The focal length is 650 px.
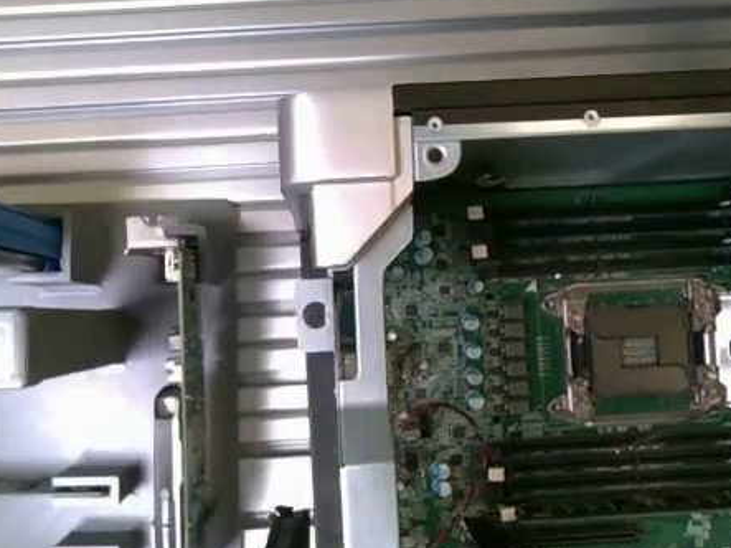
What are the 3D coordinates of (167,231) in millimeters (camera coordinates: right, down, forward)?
(-76, -16, 247)

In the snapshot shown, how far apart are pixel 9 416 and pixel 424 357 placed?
0.766ft

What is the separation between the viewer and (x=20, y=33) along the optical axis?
0.37 meters

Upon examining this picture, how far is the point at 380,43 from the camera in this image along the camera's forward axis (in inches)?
15.10

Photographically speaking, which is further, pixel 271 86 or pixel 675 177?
pixel 271 86

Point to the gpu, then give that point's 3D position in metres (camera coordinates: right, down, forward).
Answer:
(180,428), at (-0.082, 0.068, 0.282)

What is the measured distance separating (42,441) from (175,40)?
0.24m

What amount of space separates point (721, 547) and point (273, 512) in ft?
0.80

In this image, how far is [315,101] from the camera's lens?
0.20 m

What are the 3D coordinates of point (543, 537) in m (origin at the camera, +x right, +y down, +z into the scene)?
(0.094, 0.140, 0.346)

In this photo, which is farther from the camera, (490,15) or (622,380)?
(490,15)

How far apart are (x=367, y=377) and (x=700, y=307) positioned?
230 millimetres

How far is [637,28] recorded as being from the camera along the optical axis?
0.39 metres

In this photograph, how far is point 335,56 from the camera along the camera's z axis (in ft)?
1.25

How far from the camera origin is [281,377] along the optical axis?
1.205 feet

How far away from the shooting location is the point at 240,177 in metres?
0.37

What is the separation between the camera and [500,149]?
0.22 m
